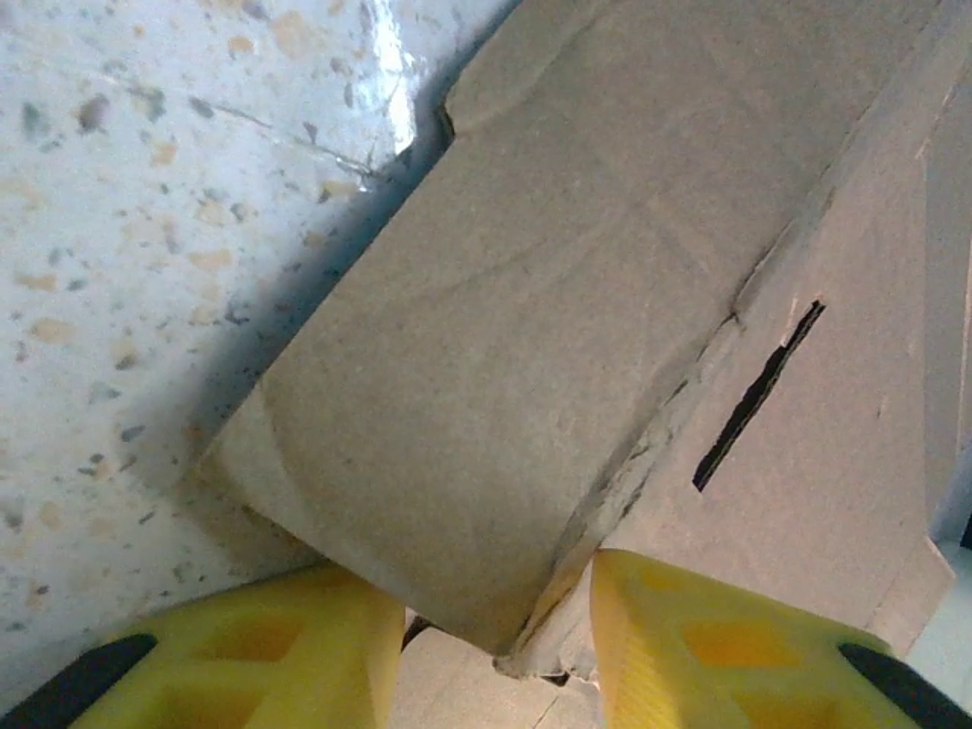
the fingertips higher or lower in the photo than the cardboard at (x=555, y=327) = lower
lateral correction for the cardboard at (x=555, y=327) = 0.007 meters to the right
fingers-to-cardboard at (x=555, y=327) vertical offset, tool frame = 0.045 meters up
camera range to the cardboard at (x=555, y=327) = 0.070 meters
